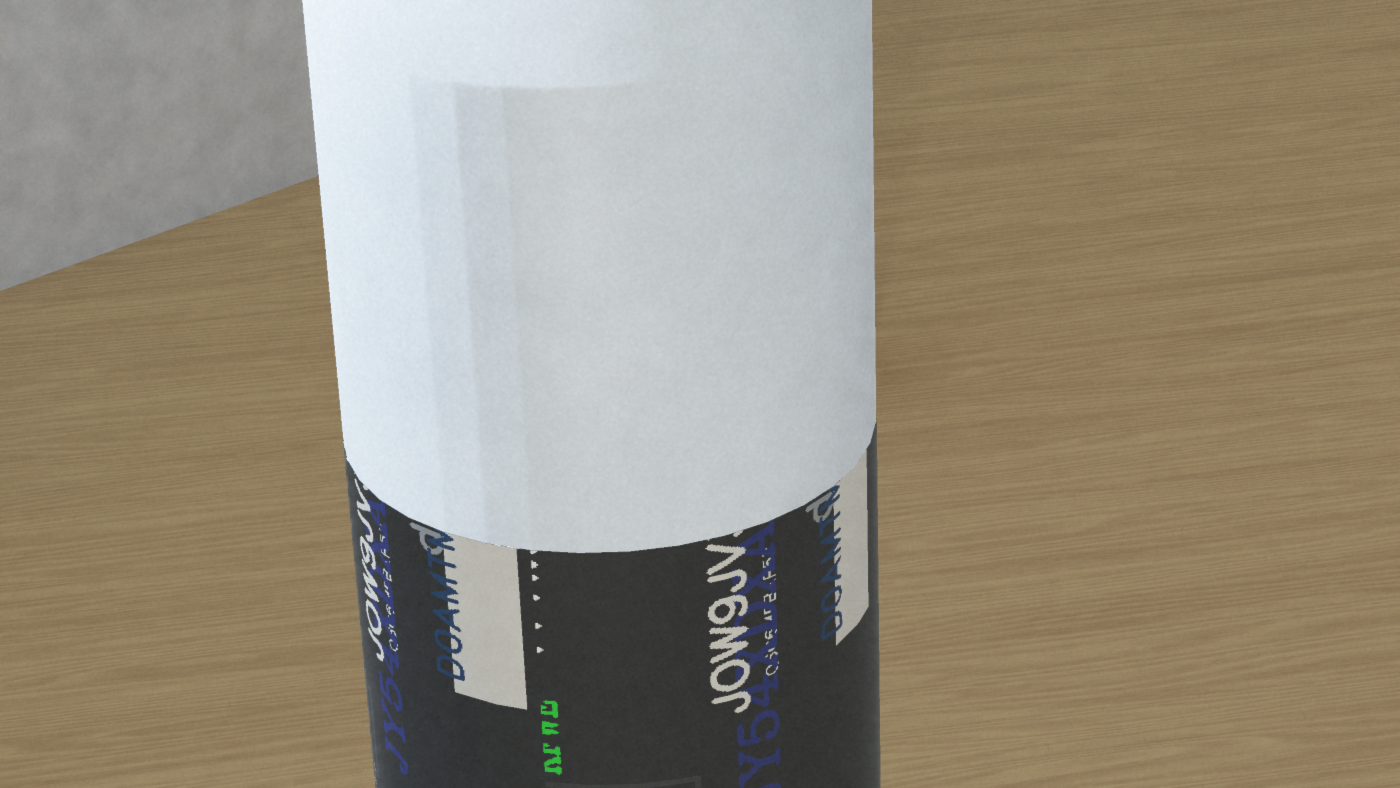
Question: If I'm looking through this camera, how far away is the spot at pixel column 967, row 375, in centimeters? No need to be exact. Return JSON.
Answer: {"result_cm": 396}

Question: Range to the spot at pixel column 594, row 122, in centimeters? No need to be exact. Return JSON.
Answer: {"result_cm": 49}

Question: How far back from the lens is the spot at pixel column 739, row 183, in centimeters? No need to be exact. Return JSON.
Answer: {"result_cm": 51}

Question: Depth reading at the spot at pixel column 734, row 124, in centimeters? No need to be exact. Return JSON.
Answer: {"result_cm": 50}

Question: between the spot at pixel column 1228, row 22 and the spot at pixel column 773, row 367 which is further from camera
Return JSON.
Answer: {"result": "spot at pixel column 1228, row 22"}

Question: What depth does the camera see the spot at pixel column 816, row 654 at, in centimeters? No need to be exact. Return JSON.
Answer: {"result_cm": 55}

